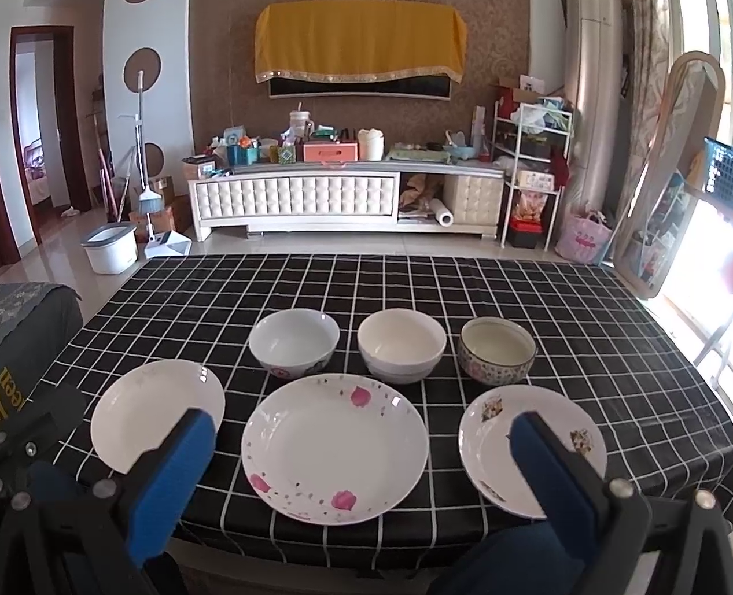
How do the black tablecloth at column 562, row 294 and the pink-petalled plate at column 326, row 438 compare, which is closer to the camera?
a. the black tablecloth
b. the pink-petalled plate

b. the pink-petalled plate

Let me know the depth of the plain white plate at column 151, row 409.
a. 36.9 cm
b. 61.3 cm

a. 36.9 cm

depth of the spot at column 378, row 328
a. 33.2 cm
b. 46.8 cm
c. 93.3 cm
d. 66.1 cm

b. 46.8 cm

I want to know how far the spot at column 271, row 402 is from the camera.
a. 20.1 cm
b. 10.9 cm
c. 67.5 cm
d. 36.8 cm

d. 36.8 cm

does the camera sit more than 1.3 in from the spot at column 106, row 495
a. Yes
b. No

a. Yes

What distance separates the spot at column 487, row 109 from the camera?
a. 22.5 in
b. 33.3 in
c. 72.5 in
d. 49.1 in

c. 72.5 in

